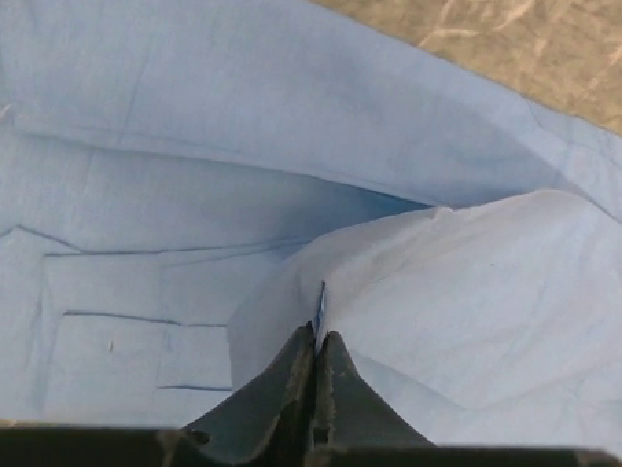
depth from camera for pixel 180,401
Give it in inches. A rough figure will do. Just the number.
13
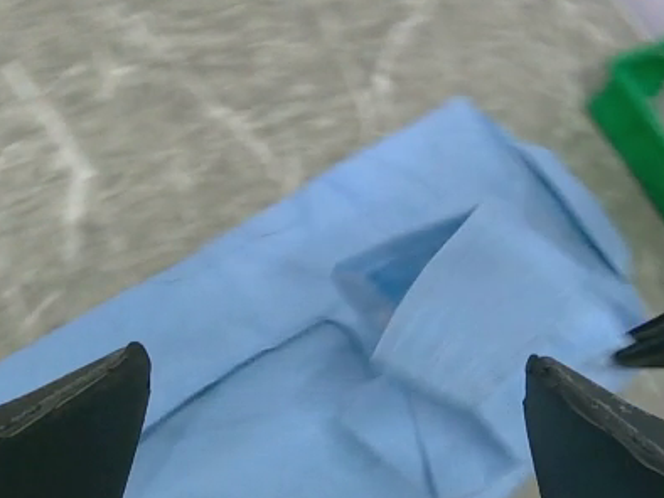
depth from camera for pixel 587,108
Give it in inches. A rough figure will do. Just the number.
26
